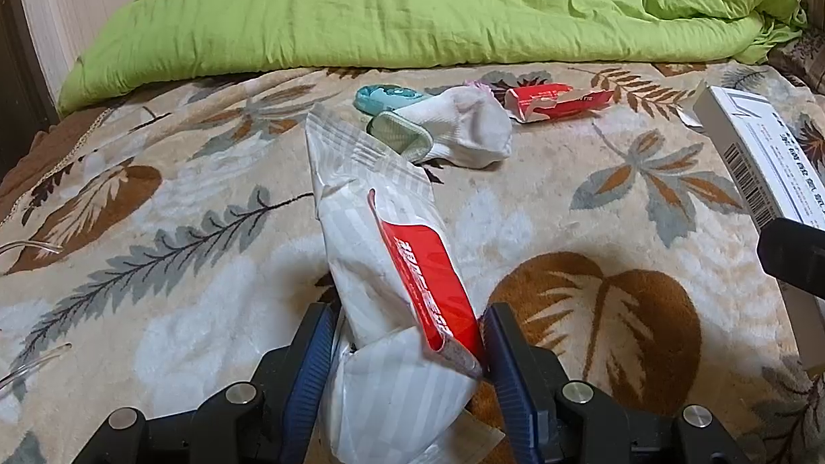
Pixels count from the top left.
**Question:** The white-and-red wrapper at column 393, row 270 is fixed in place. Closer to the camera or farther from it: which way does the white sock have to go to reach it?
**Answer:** Closer.

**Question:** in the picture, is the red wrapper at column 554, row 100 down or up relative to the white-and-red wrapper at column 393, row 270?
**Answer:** Up.

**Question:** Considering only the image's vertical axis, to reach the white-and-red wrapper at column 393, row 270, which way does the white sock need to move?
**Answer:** Down.

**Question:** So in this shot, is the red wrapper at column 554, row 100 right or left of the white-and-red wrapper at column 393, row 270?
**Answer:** Right.

